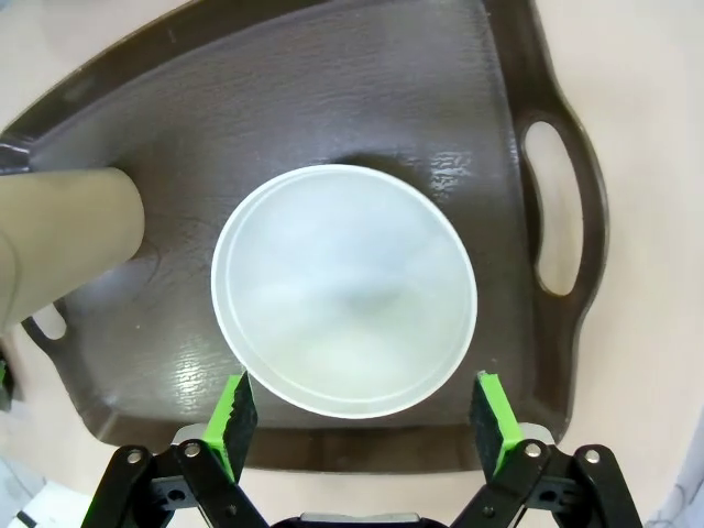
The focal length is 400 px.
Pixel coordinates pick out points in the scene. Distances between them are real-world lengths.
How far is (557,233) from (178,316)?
0.236 metres

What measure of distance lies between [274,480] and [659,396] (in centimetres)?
29.6

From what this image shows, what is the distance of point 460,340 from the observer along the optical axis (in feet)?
0.526

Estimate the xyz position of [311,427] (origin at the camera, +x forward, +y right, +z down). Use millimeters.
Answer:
(258, -29, 105)

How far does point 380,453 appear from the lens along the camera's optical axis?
0.771 feet

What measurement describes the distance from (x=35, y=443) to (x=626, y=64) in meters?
0.735

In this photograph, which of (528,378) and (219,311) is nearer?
(219,311)

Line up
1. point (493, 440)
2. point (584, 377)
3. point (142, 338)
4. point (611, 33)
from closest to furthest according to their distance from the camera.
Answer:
point (493, 440)
point (611, 33)
point (584, 377)
point (142, 338)

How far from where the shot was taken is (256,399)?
0.259 meters

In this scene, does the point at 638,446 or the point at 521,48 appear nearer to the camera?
the point at 521,48

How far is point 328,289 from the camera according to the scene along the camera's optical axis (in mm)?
212

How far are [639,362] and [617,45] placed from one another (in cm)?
18.7

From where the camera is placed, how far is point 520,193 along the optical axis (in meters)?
0.187

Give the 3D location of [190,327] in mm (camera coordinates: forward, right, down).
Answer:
(249, -108, 36)

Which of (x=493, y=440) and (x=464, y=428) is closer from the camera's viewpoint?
(x=493, y=440)

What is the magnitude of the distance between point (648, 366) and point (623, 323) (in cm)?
4.2

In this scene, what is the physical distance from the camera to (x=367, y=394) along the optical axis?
0.615 feet

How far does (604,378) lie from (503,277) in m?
0.101

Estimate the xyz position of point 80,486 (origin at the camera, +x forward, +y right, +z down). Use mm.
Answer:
(400, -375, 293)

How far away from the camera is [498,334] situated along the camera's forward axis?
21.1 cm

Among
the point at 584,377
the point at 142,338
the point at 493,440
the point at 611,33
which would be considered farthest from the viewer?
the point at 142,338

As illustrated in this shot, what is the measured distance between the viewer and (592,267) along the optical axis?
0.159 m

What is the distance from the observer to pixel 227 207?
0.720 ft
